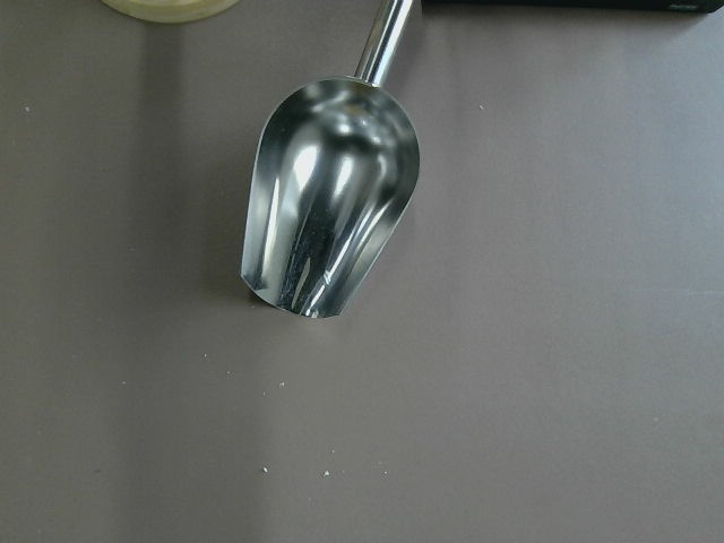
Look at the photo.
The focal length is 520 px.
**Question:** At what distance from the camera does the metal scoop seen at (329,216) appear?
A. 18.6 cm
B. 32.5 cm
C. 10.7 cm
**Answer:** B. 32.5 cm

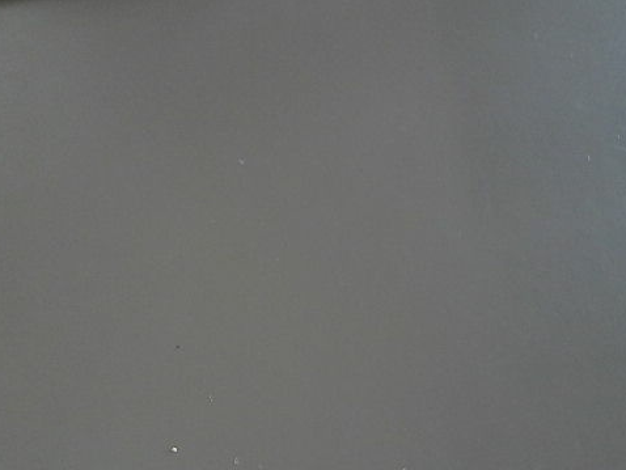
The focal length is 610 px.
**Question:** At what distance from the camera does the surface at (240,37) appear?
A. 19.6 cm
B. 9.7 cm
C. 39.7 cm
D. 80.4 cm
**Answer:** C. 39.7 cm

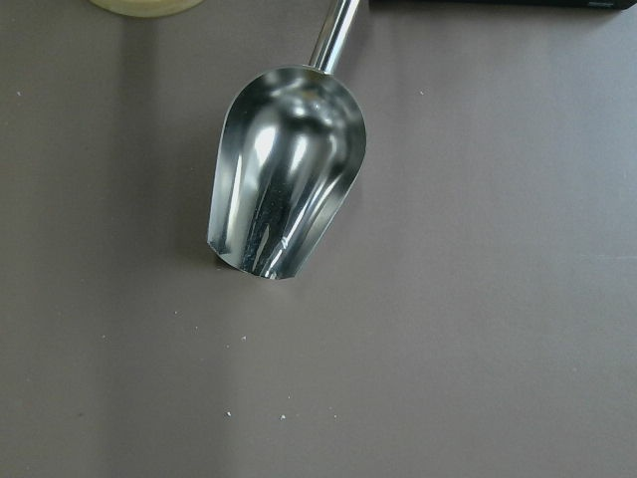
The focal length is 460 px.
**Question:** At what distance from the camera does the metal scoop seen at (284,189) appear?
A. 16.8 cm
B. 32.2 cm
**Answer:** B. 32.2 cm

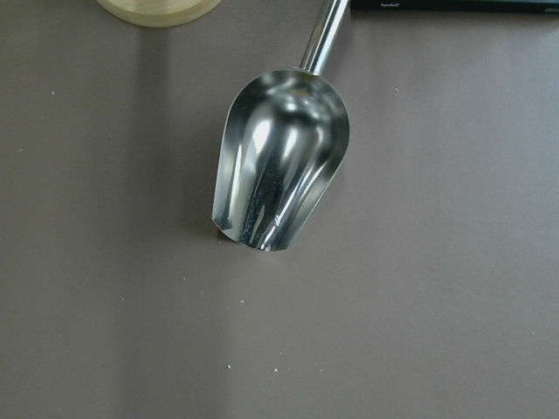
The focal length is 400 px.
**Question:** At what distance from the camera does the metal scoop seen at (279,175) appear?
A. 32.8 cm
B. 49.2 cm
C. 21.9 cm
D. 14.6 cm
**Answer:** A. 32.8 cm

